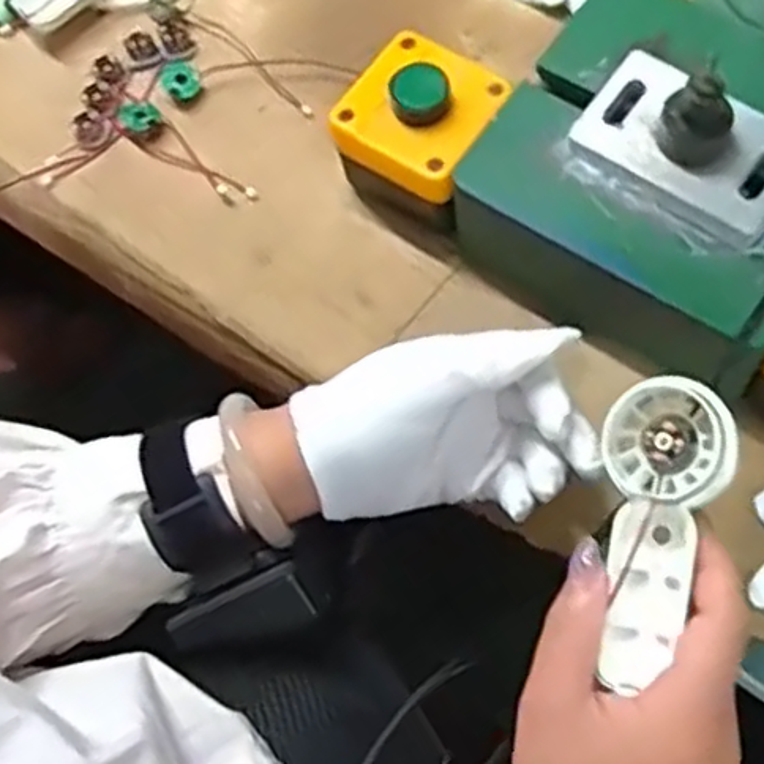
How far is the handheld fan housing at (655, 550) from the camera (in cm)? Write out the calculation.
Endpoints: (649, 378), (643, 691)
Actual size ≈ 11.4 cm
Apparent size = √((649 − 643)² + (691 − 378)²) = 313 px
Focal length ≈ 940 px
Depth = focal length × actual size ÷ apparent size = 940 × 11.4 ÷ 313 = 34.2 cm
